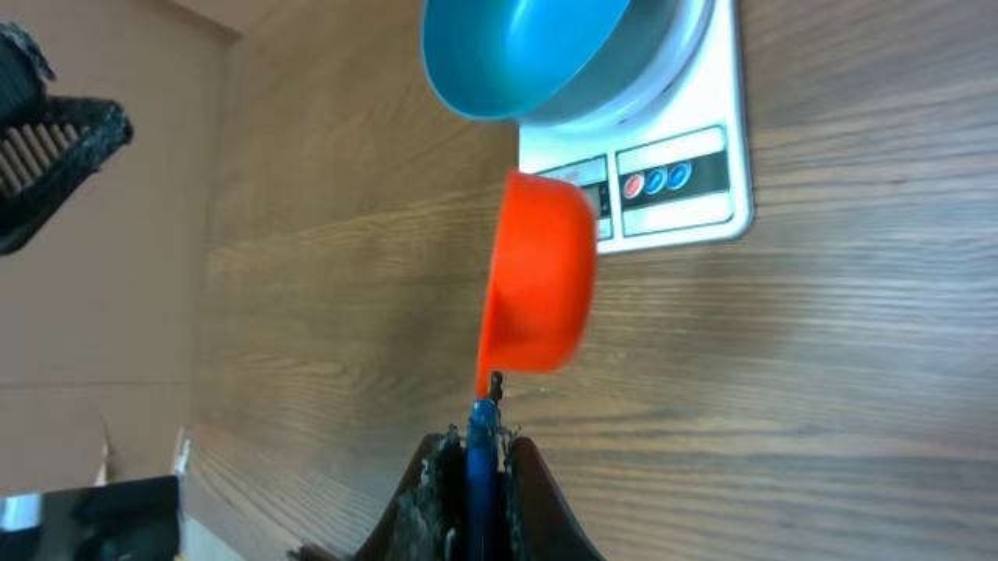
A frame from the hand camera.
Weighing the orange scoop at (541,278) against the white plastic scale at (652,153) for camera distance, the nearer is the orange scoop.
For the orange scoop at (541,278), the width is 2.9 cm.
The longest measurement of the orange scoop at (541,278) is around 5.6 cm.
